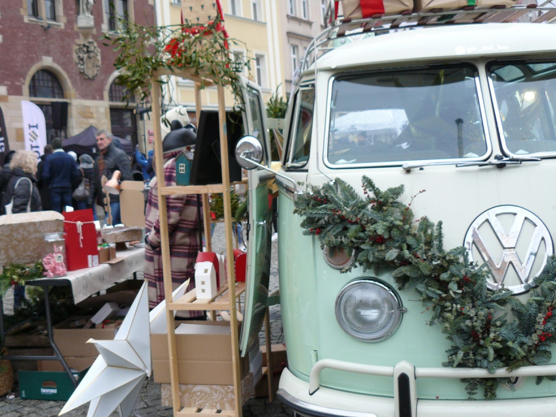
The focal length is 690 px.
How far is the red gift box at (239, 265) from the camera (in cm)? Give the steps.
Edges: (239, 249), (241, 282)
Real size ~ 21.3 cm
Size in pixels = sqrt((241 - 239)**2 + (282 - 249)**2) = 33 px
Depth = focal length * real size / size in pixels = 690 * 21.3 / 33 = 445.4 cm
